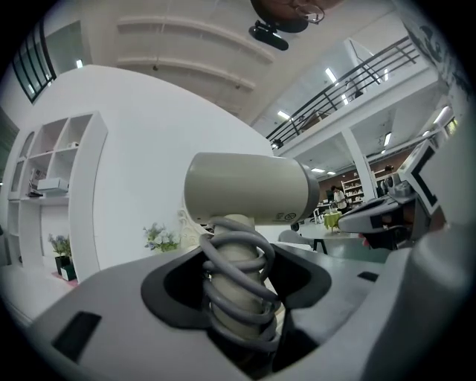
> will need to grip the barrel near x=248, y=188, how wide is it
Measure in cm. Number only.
5.9
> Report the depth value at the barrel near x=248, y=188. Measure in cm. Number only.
9.4
